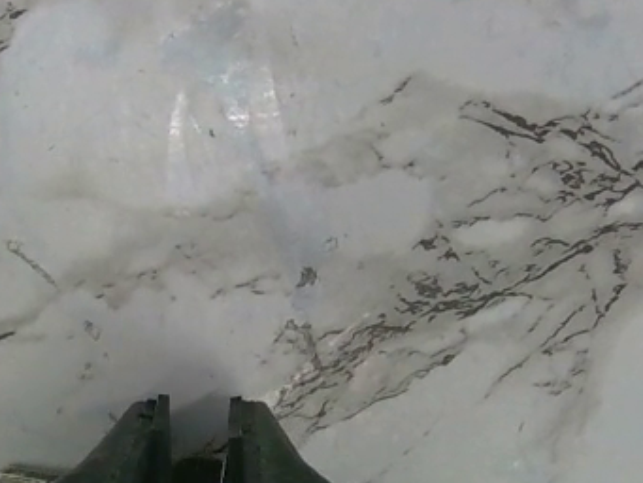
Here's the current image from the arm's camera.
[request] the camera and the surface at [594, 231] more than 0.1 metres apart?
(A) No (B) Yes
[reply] (B) Yes
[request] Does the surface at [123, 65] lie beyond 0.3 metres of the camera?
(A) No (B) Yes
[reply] (A) No
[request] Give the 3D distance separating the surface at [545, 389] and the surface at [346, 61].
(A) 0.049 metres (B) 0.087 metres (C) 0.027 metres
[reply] (B) 0.087 metres
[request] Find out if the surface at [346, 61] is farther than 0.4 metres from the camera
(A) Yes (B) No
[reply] (B) No
